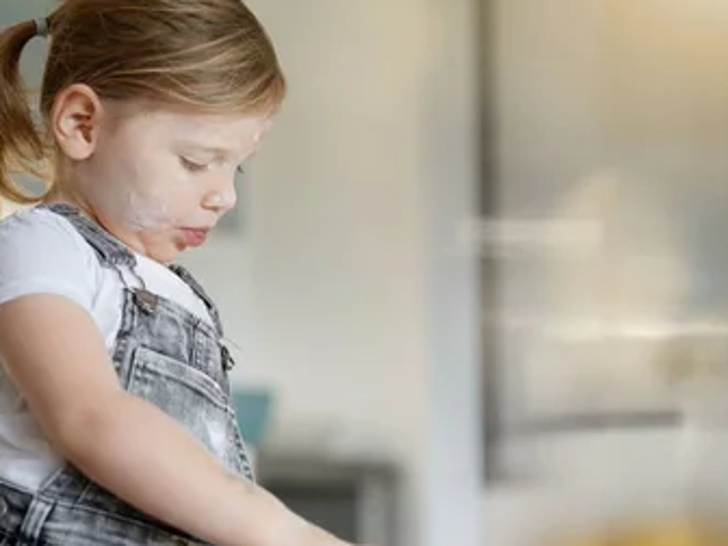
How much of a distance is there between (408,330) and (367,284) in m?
0.15

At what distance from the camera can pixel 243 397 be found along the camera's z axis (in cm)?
306

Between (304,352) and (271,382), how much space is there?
100mm

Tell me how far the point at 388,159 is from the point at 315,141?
0.21 m

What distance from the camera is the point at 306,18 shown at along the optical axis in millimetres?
3946

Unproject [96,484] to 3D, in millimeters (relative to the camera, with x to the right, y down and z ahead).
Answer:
(-142, 112, 880)

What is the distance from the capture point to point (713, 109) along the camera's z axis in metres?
0.42

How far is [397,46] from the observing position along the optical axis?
155 inches

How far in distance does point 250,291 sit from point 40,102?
254 cm

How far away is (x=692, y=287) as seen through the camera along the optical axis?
403 millimetres

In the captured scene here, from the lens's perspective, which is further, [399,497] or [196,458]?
[399,497]

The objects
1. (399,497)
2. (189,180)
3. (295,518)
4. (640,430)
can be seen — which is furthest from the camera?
(399,497)

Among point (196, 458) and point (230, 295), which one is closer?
point (196, 458)

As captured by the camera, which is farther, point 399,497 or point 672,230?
point 399,497

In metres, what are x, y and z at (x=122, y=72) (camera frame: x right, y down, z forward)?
(-0.14, -0.12, 0.98)

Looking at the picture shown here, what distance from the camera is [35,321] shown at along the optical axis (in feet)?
2.76

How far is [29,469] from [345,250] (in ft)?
9.30

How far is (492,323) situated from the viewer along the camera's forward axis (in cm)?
44

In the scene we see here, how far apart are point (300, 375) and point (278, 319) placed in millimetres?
134

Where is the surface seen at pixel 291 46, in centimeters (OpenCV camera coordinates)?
(-17, -54, 397)

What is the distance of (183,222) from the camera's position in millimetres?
1001

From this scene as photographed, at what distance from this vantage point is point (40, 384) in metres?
0.83

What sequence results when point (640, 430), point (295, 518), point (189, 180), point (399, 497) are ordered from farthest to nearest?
point (399, 497) → point (189, 180) → point (295, 518) → point (640, 430)
